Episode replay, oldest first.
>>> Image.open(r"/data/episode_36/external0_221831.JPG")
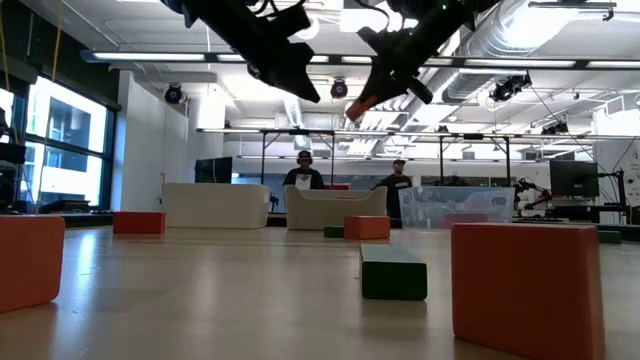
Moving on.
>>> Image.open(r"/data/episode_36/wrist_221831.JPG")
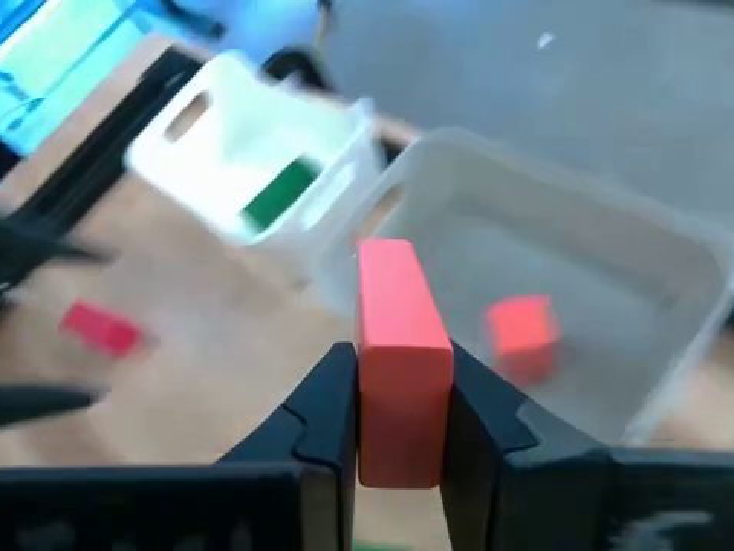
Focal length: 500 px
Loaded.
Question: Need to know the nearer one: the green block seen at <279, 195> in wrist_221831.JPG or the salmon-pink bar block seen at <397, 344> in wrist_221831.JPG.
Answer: The salmon-pink bar block

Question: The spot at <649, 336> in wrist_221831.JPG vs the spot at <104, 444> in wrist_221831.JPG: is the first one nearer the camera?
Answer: Yes

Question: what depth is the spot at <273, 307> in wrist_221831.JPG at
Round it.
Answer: About 41 centimetres

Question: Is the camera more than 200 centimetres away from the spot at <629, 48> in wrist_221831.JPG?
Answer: No

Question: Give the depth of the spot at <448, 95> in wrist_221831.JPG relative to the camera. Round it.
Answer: About 161 centimetres

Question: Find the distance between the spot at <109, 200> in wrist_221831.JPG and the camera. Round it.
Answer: About 54 centimetres

